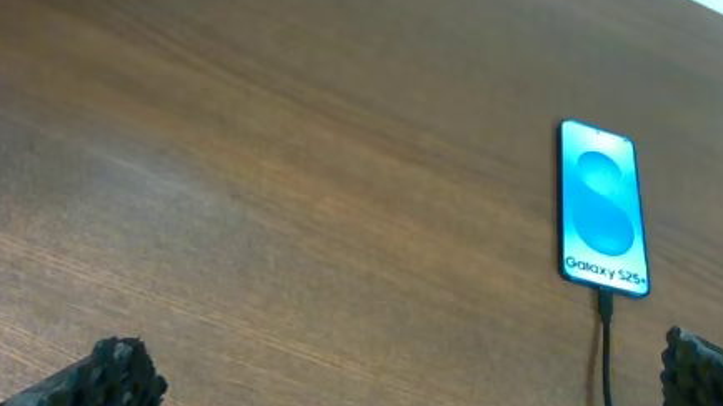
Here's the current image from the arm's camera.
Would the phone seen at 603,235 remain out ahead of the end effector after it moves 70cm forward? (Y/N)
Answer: N
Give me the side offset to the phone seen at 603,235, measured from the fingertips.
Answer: 152mm to the right
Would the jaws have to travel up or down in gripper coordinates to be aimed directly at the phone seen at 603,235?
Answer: down
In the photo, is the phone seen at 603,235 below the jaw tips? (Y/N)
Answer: N
